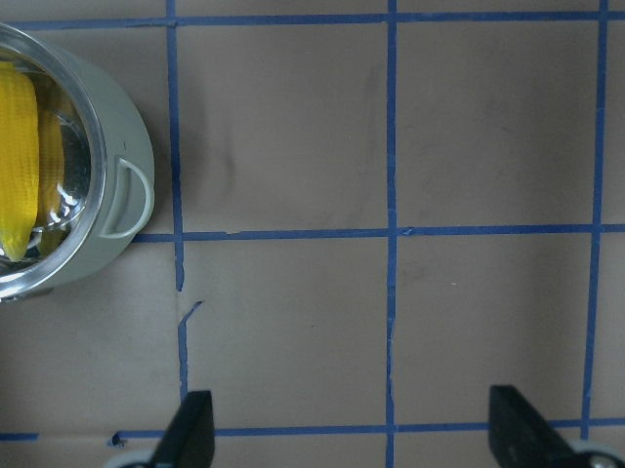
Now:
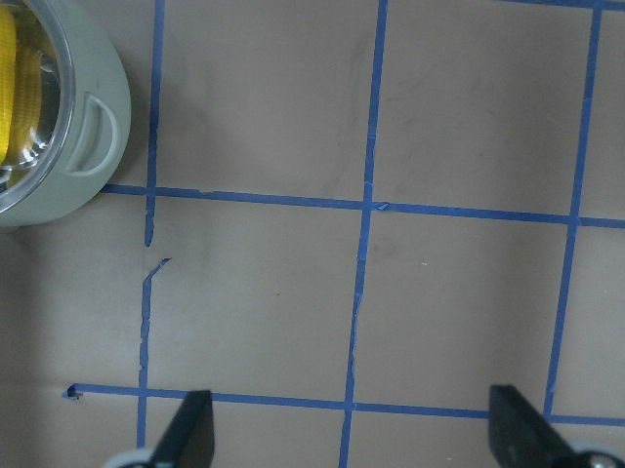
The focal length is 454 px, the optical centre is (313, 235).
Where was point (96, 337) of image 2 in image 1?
[136, 385]
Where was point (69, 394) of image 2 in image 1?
[114, 442]
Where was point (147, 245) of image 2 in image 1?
[179, 290]
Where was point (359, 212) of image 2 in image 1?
[385, 238]
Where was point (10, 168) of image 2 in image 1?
[40, 229]
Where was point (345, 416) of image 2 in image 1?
[387, 439]
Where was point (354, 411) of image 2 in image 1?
[395, 434]
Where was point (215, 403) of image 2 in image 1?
[259, 438]
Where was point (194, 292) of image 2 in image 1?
[229, 331]
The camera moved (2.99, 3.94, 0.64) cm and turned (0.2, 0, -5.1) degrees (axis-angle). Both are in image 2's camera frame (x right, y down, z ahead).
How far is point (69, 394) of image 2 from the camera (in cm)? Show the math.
Match in image 1: (114, 442)
Lens distortion: small
Without the rotation = (114, 442) rotated by (-0.2, 0, 5.1) degrees = (96, 425)
Parallax in y = 425 - 394 = 31 px
Pixels from centre = 425 - 235 = 190 px
Depth = (focal length * move down - pixels from centre * move ahead) / parallax = (454 * 3.94 - 190 * 0.64) / 31 = (1788.76 - 121.6) / 31 = 1667.16 / 31 = 53.8 cm
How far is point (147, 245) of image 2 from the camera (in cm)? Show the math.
Match in image 1: (179, 290)
Lens distortion: small
Without the rotation = (179, 290) rotated by (-0.2, 0, 5.1) degrees = (175, 279)
Parallax in y = 279 - 245 = 34 px
Pixels from centre = 279 - 235 = 44 px
Depth = (focal length * move down - pixels from centre * move ahead) / parallax = (454 * 3.94 - 44 * 0.64) / 34 = (1788.76 - 28.16) / 34 = 1760.6 / 34 = 51.8 cm
